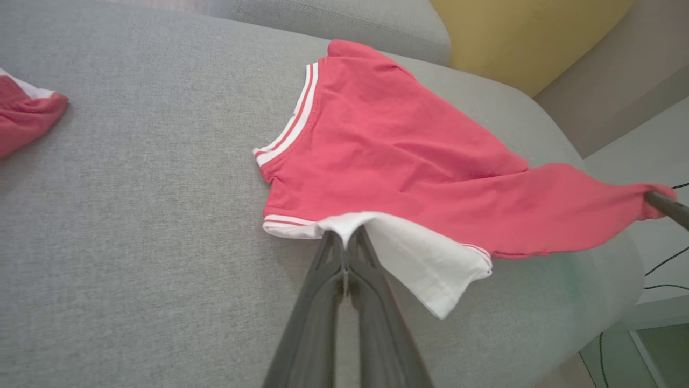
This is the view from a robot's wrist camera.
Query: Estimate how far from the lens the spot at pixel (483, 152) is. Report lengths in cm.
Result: 29.5 centimetres
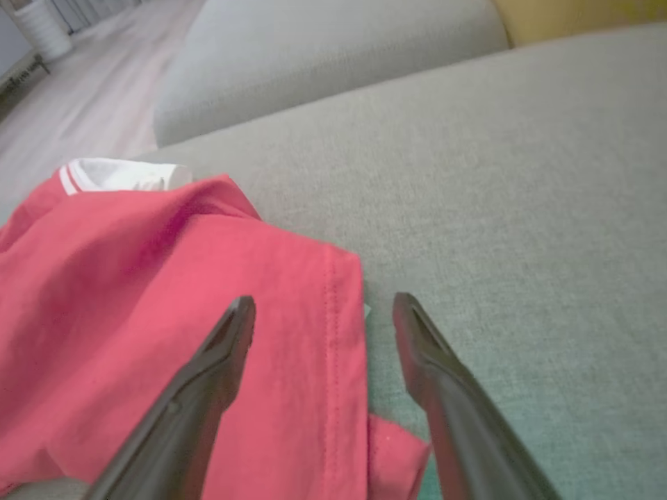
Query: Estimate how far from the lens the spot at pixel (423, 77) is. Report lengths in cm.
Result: 33.1 centimetres
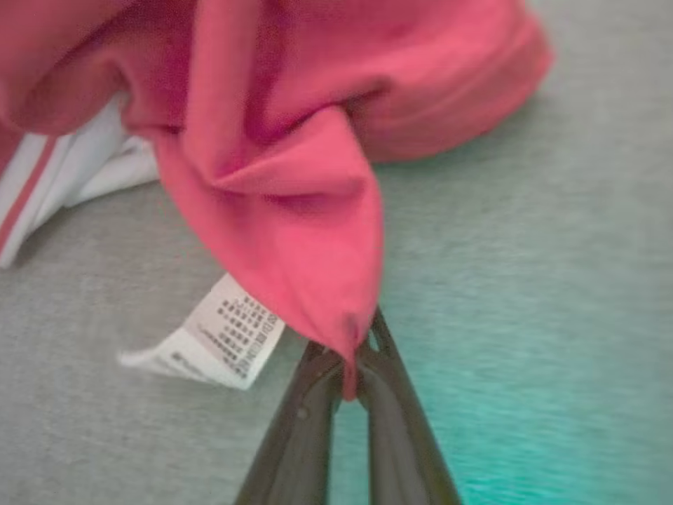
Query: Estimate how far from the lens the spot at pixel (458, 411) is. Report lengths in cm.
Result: 9.4 centimetres
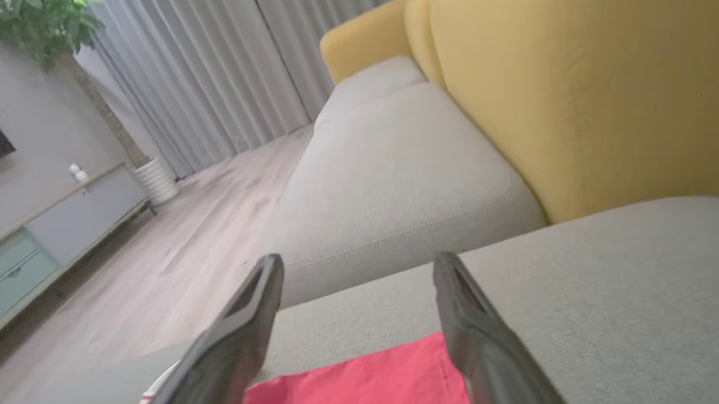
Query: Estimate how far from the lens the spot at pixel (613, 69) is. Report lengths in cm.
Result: 44.8 centimetres
